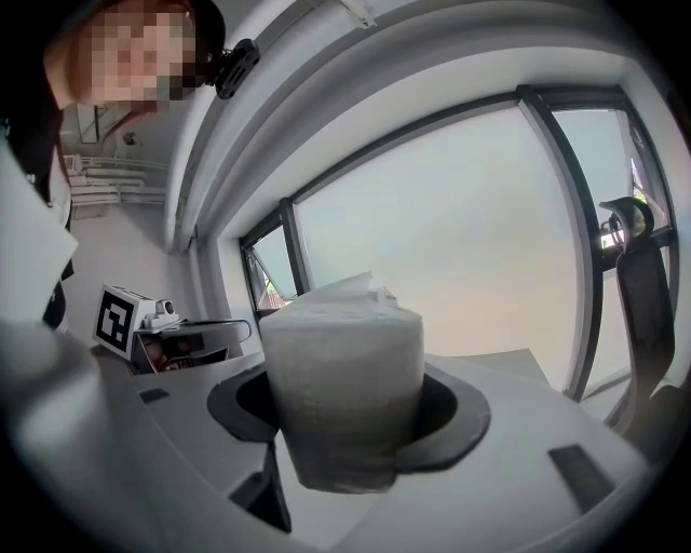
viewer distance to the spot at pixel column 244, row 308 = 153cm.
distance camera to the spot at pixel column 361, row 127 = 60cm.
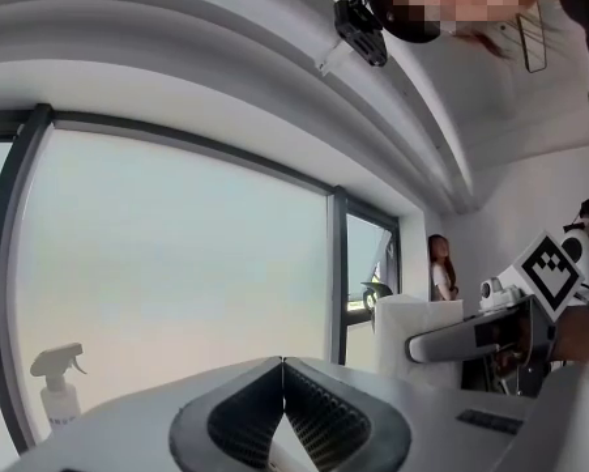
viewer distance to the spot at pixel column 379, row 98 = 78cm.
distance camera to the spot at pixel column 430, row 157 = 113cm.
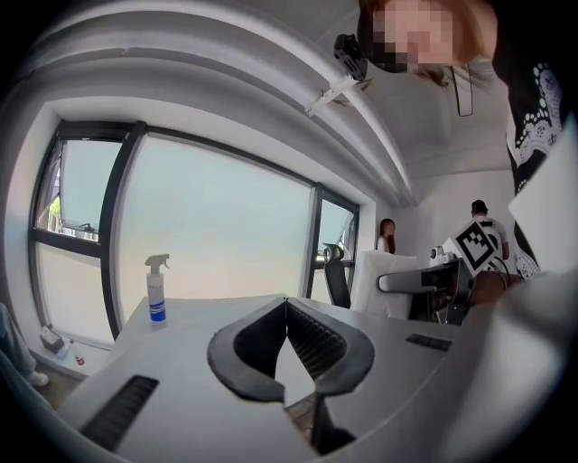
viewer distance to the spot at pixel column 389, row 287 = 15cm.
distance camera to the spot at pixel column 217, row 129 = 68cm.
